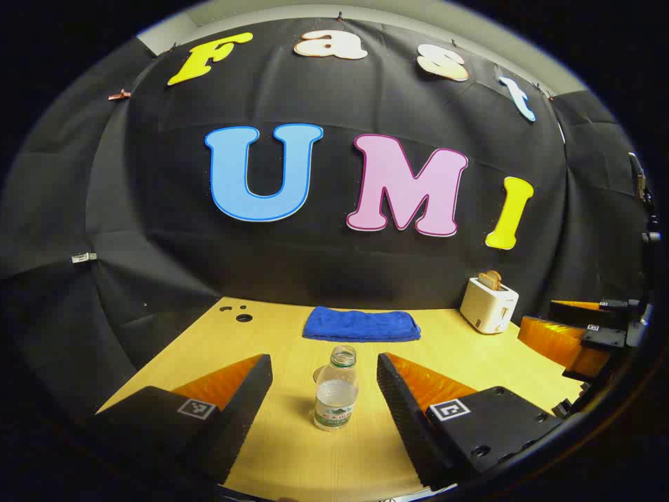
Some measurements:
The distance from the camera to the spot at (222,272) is 66.4 cm.
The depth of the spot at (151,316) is 58.0 cm.
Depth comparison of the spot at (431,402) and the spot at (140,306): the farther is the spot at (140,306).
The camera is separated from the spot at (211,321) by 59.1 cm.
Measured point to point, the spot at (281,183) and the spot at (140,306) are 69.4 cm apart.
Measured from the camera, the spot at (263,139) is 53.1 cm away.
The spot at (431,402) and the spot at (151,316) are 88.7 cm apart.
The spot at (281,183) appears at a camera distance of 57.2 cm.
